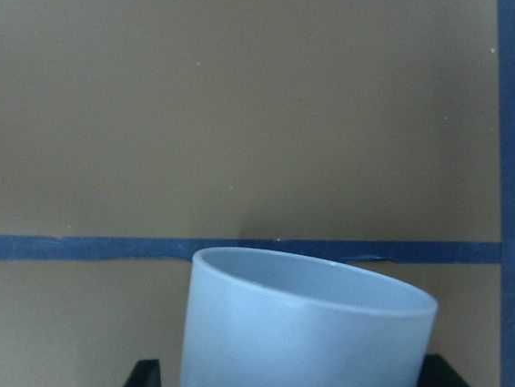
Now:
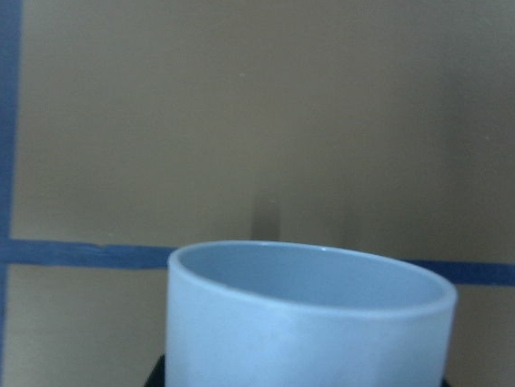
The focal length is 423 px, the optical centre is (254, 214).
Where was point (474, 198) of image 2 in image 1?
[434, 178]
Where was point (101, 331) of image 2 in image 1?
[63, 324]
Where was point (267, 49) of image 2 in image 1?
[220, 37]
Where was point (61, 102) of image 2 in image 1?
[15, 97]
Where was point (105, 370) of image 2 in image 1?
[67, 362]
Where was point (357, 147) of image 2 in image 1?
[314, 131]
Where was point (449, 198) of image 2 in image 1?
[409, 178]
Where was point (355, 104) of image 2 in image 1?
[311, 88]
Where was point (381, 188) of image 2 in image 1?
[340, 172]
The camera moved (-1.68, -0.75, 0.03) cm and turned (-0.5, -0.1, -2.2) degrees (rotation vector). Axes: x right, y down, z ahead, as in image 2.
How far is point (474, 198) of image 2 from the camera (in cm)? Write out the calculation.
Same point in image 1: (434, 178)
Lens distortion: small
With the camera's turn undone = (434, 178) rotated by (0.5, 0.1, 2.2) degrees = (436, 181)
Disparity in x = 436 - 474 = -38 px
Pixels from centre = 436 - 254 = 182 px
Depth = (focal length · move right - pixels from centre · move ahead) / disparity = (423 · (-1.68) - 182 · 0.03) / (-38) = (-710.64 - 5.46) / (-38) = -716.1 / (-38) = 18.8 cm
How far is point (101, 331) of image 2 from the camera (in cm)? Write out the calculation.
Same point in image 1: (63, 324)
Lens distortion: small
With the camera's turn undone = (63, 324) rotated by (0.5, 0.1, 2.2) degrees = (60, 313)
Disparity in x = 60 - 101 = -41 px
Pixels from centre = 60 - 254 = -194 px
Depth = (focal length · move right - pixels from centre · move ahead) / disparity = (423 · (-1.68) - (-194) · 0.03) / (-41) = (-710.64 - (-5.82)) / (-41) = -704.82 / (-41) = 17.2 cm
